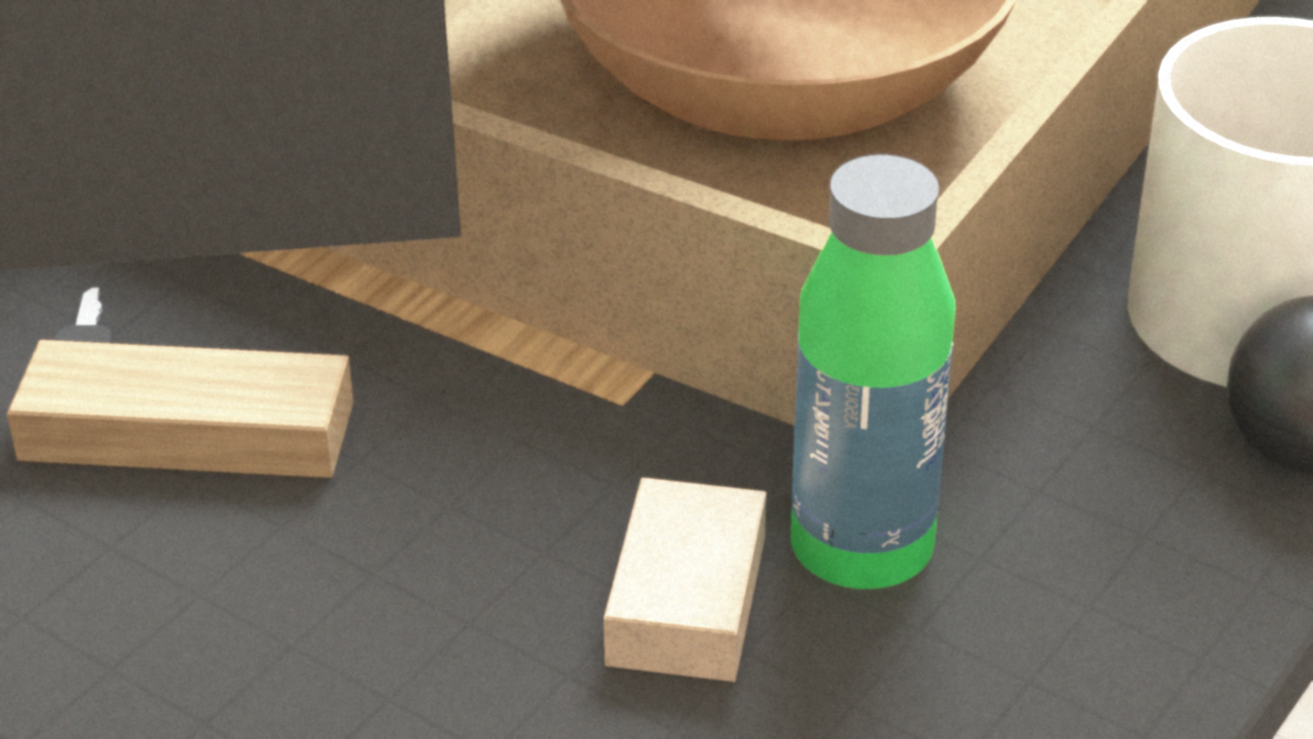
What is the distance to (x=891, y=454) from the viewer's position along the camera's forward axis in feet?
2.409

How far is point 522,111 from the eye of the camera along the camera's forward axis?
3.171 ft

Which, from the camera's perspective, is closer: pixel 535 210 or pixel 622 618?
pixel 622 618

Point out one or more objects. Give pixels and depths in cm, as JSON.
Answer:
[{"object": "bottle", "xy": [872, 380], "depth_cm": 71.6}, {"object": "block", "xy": [182, 408], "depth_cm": 80.3}]

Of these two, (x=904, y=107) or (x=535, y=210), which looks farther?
(x=904, y=107)

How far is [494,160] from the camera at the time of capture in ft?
2.729

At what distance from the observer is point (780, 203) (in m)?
0.918

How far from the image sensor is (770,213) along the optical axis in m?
0.792

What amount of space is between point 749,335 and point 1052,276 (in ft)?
0.441

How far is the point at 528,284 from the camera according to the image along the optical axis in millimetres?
858

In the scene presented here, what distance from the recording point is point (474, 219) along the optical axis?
0.854 metres

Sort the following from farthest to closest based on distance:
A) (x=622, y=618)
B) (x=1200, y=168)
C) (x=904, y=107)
(x=904, y=107)
(x=1200, y=168)
(x=622, y=618)

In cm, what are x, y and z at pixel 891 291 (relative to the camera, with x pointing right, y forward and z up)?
(6.6, 70.3, 2.2)

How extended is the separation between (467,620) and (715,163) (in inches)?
9.77

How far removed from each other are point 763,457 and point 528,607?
100 mm

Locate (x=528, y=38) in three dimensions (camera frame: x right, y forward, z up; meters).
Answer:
(-0.051, 1.006, 0.132)

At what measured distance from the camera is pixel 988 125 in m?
0.957

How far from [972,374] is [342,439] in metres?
0.212
